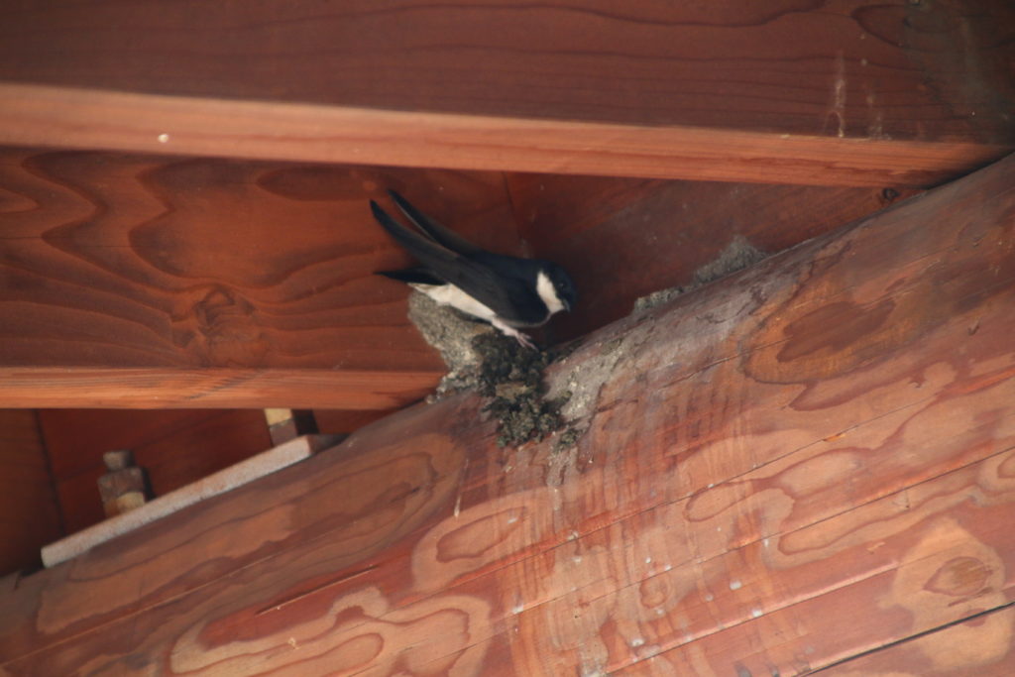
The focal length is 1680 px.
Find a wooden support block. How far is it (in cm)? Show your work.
Position in the image: (185, 497)
Edges: (44, 557), (334, 439)
Size in pixels = √((334 − 44)² + (557 − 439)²) = 313 px
Physical size ≈ 19.7 cm
Distance = focal length × physical size ÷ size in pixels = 1680 × 19.7 ÷ 313 = 105.7 cm
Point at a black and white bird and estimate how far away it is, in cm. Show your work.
Position in the image: (476, 274)
Edges: (371, 209), (569, 308)
Size in pixels = √((569 − 371)² + (308 − 209)²) = 221 px
Physical size ≈ 14.1 cm
Distance = focal length × physical size ÷ size in pixels = 1680 × 14.1 ÷ 221 = 107.2 cm
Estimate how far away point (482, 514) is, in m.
0.92
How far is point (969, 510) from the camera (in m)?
0.76
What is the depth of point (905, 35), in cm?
87.3
